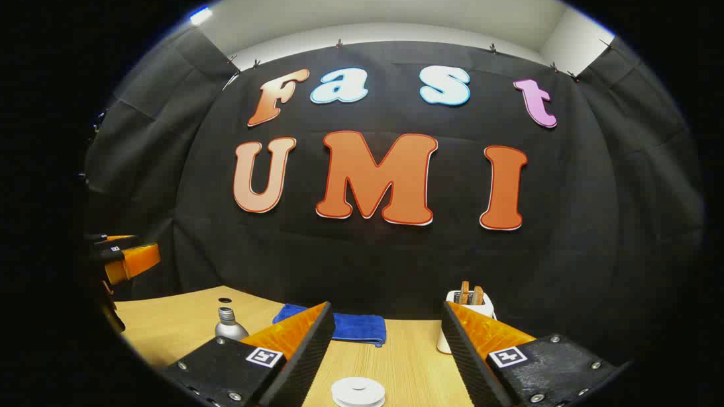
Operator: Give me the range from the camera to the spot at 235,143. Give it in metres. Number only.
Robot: 0.742
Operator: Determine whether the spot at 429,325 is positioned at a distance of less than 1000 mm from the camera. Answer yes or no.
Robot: yes
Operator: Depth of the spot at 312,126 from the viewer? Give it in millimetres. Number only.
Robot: 699
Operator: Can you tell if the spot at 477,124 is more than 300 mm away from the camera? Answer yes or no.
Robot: yes
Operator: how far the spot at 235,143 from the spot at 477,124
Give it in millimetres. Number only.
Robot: 928
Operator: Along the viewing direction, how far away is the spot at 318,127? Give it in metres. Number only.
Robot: 0.694
